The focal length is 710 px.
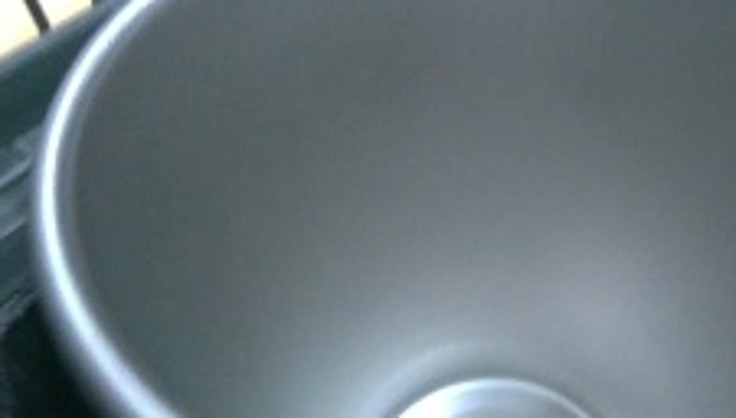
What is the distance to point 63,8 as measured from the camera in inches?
11.22

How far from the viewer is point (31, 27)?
277mm

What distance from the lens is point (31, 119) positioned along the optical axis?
9.0cm

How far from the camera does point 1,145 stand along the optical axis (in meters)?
0.090

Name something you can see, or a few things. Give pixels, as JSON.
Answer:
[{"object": "steel cup", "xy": [554, 194]}]
